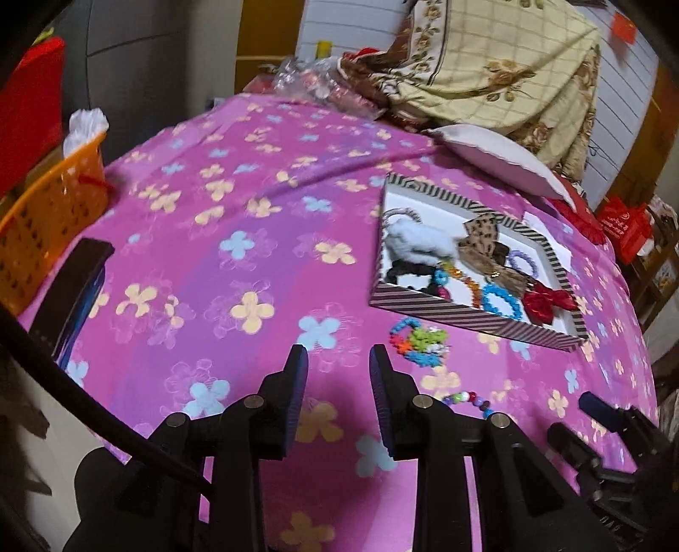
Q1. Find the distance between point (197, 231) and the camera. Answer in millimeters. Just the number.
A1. 266

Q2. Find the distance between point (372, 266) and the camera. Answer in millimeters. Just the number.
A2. 286

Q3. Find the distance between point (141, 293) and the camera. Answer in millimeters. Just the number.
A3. 208

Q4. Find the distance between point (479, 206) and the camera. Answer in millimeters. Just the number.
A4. 371

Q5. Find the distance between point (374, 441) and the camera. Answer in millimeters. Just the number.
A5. 174

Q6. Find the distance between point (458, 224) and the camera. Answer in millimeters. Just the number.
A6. 375

